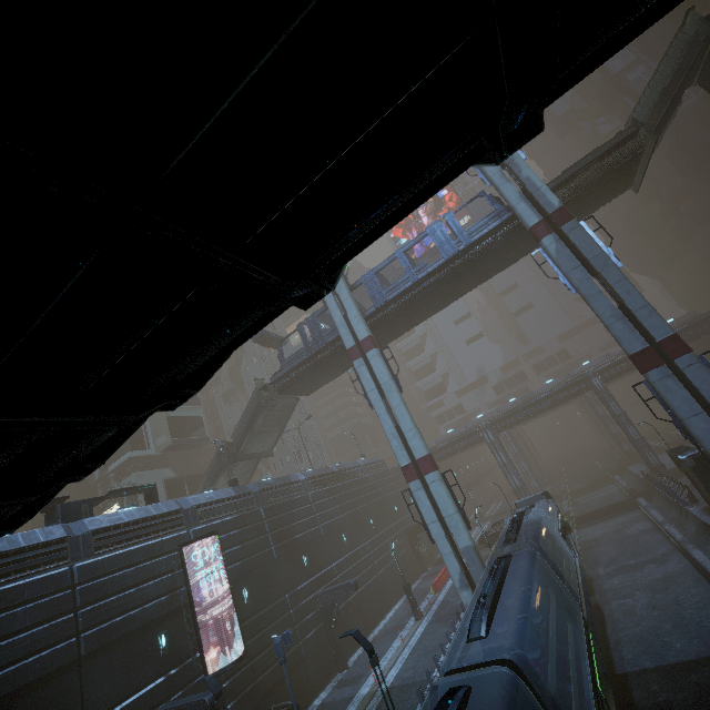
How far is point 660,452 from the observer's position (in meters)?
45.5

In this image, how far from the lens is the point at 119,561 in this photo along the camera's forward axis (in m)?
17.7

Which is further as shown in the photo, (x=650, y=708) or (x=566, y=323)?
(x=566, y=323)

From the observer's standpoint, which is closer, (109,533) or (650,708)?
(650,708)

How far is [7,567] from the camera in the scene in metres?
14.8

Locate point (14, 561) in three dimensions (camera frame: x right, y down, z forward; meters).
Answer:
(-14.61, 8.89, 15.25)

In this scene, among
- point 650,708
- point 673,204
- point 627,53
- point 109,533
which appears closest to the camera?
point 650,708

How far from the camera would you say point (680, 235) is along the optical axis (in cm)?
5550

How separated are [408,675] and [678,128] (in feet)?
208

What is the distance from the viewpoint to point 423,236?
25938mm

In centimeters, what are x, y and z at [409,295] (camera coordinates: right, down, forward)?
(400, -432, 2583)

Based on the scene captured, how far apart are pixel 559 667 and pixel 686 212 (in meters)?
65.1

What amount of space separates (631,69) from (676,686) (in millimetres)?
65953

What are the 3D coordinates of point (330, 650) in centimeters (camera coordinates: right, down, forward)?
(-176, 2087, 2506)

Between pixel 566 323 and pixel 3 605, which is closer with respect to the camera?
pixel 3 605

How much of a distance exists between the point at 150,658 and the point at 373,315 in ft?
75.3

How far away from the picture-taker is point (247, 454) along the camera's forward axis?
1303 inches

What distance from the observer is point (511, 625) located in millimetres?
12781

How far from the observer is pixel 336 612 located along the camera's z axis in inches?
997

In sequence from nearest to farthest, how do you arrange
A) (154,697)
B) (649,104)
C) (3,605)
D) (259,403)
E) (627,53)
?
1. (3,605)
2. (154,697)
3. (649,104)
4. (259,403)
5. (627,53)

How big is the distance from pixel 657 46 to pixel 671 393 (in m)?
53.4

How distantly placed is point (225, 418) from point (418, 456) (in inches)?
1918

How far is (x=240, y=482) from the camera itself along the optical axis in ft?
117
